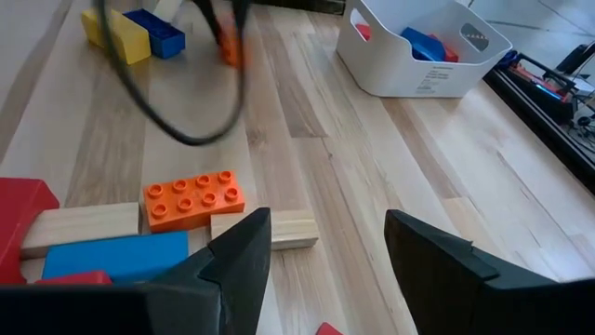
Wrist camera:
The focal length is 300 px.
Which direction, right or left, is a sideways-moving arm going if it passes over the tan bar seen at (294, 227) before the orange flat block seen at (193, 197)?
left
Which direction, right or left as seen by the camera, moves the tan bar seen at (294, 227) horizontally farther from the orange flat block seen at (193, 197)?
right
